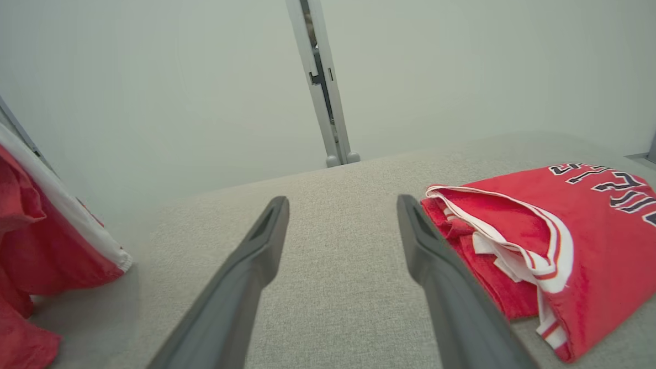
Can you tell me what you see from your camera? Two gripper fingers point toward a light grey surface with red and white fabric items on the left and right, in front of a pale wall or panel with a metal strip.
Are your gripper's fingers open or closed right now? They are open, with a clear gap between them.
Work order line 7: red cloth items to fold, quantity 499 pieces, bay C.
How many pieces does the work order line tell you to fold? The work order line calls for 499 pieces.
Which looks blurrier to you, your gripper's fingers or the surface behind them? The gripper's fingers
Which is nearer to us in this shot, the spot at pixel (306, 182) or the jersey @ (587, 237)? The jersey @ (587, 237) is nearer.
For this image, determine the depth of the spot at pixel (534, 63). 72.0 centimeters.
